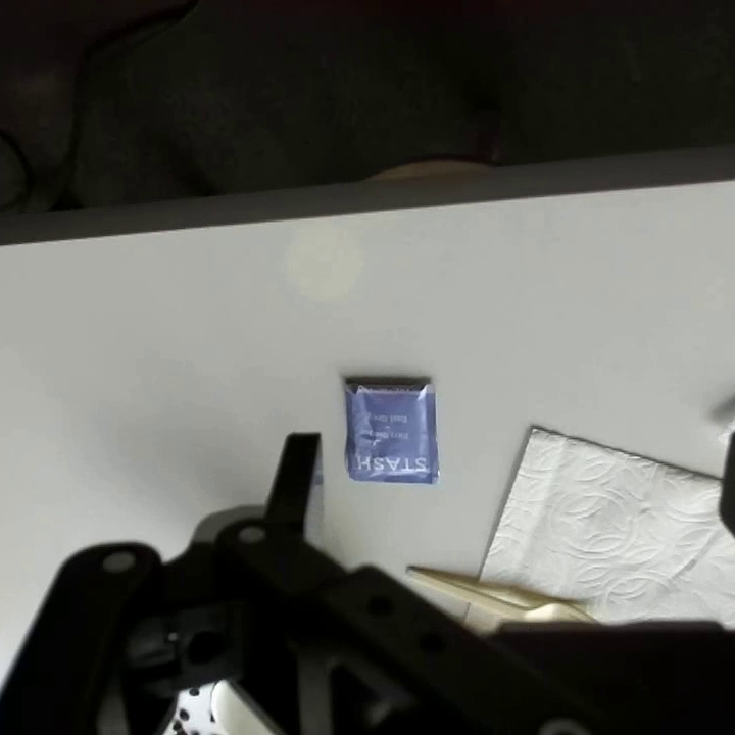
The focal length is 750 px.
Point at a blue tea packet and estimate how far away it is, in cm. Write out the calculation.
Pixel: (391, 434)
Endpoints: (347, 430), (436, 430)
Apparent span = 436 − 347 = 89 px
Actual span ≈ 6.0 cm
Depth = focal length × actual span ÷ apparent span = 750 × 6.0 ÷ 89 = 50.6 cm
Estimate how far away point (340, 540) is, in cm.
55.2
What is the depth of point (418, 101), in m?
1.190
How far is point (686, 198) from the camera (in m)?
0.404
